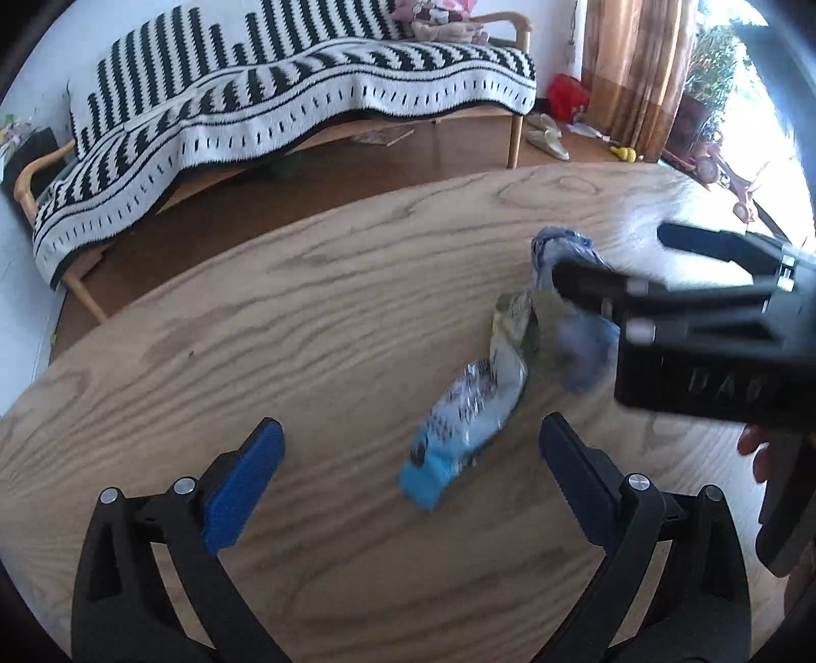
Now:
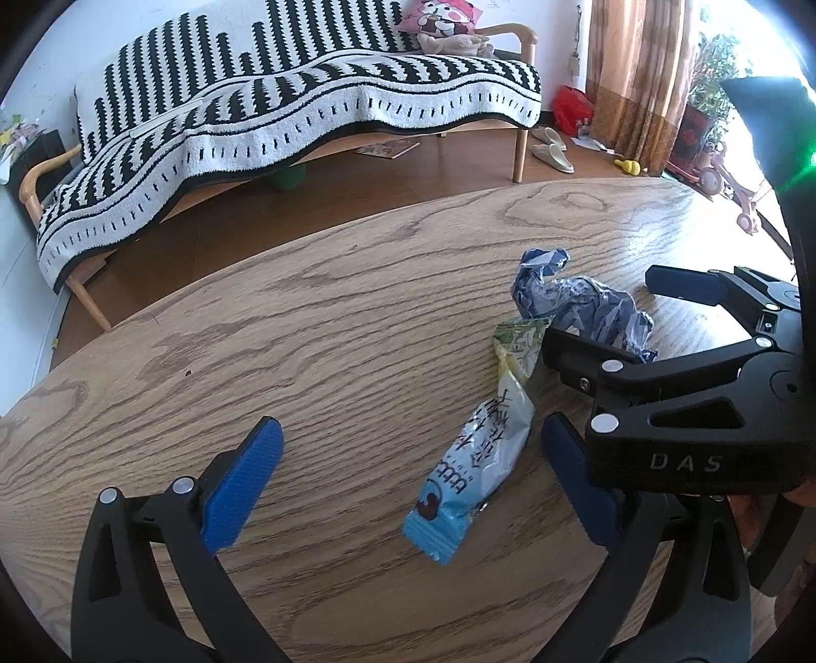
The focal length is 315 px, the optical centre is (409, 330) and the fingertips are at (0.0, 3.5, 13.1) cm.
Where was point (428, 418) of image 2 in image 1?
[425, 387]
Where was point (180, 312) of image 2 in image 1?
[180, 297]
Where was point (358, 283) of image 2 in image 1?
[356, 263]
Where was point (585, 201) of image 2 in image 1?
[578, 184]
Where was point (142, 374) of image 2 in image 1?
[144, 358]
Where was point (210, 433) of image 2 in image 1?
[214, 411]
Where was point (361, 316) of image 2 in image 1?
[359, 294]
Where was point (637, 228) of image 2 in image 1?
[629, 211]
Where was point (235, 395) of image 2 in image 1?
[238, 373]
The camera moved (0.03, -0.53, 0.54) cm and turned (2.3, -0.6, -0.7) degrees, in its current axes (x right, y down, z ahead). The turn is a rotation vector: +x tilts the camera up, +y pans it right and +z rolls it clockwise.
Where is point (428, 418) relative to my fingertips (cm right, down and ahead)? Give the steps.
Same point in image 1: (425, 387)
Lens distortion: too large to triangulate
Depth: about 11.8 cm
Right of the camera = (x - centre x) * depth / focal length = (428 - 409) * 11.8 / 315 = 0.7 cm
Down from the camera = (y - centre y) * depth / focal length = (418 - 330) * 11.8 / 315 = 3.3 cm
From the fingertips = (right, down, depth) - fingertips = (0.7, 3.3, 11.8) - (0.0, 3.5, 13.1) = (0.7, -0.2, -1.3) cm
Would closing now pinch that exact spot? yes
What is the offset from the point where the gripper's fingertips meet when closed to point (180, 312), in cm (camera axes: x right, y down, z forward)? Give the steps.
Same point in image 1: (180, 297)
Lens distortion: too large to triangulate
Depth: about 15.2 cm
Right of the camera: about -13.8 cm
Down from the camera: about -1.1 cm
From the fingertips = (right, down, depth) - fingertips = (-13.8, -1.1, 15.2) - (0.0, 3.5, 13.1) = (-13.8, -4.6, 2.1) cm
Would closing now pinch that exact spot? no
